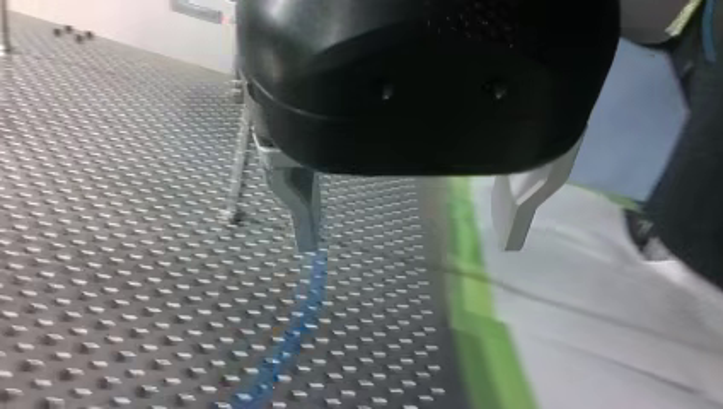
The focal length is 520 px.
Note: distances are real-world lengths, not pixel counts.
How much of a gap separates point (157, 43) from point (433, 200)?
88.7 centimetres

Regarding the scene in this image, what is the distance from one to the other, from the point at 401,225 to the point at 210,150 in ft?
0.715

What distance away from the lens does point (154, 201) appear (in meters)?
0.440

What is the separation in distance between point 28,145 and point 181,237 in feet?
0.594

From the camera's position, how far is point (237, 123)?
63.7 centimetres

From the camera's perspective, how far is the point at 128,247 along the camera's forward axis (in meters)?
0.379

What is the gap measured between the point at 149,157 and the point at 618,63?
39.35 inches

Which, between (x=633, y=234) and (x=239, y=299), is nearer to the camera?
(x=239, y=299)

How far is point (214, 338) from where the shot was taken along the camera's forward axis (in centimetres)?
32.7

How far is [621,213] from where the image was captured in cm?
79.1

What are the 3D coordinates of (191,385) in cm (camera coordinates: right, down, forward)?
(-9.8, 9.3, 29.2)

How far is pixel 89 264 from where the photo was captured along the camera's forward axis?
1.152ft

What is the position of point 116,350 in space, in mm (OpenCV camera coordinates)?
(-144, 74, 299)

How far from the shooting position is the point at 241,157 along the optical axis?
0.426 m

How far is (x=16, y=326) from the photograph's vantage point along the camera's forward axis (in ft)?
0.959

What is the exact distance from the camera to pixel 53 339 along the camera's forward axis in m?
0.292

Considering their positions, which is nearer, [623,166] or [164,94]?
[164,94]

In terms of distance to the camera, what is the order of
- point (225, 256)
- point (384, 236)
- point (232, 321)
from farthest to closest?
1. point (384, 236)
2. point (225, 256)
3. point (232, 321)

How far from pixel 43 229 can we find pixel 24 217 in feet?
0.063

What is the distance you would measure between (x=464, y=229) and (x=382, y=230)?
0.106 metres

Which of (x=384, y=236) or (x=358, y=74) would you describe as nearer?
(x=358, y=74)

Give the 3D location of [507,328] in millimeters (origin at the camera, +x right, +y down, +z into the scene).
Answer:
(115, 89, 428)

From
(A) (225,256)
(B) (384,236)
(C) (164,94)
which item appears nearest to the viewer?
(A) (225,256)
